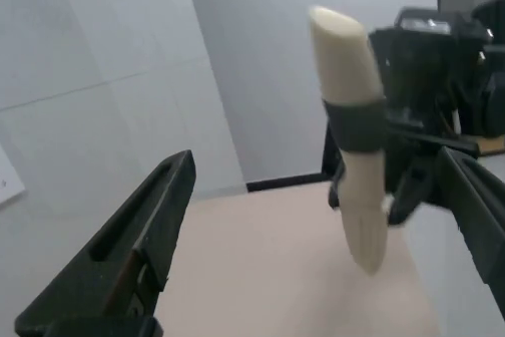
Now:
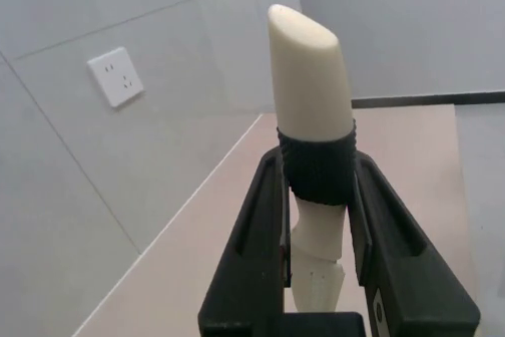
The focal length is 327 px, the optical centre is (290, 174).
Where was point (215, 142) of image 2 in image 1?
hidden
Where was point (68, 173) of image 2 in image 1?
out of view
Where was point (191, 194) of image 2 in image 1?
hidden
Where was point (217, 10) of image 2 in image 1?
[130, 101]
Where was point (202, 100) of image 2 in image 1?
[109, 198]
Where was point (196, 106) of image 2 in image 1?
[101, 205]
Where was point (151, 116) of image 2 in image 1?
[35, 223]
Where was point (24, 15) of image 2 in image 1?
out of view
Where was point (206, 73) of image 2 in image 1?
[115, 167]
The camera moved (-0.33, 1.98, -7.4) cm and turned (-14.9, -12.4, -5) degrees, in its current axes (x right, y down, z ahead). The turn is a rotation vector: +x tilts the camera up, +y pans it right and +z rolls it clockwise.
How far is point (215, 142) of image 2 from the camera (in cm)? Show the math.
In image 1: hidden, so can't triangulate
Estimated depth: about 88.1 cm
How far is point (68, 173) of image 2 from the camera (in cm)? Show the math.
In image 1: out of view, so can't triangulate
Estimated depth: about 52.1 cm
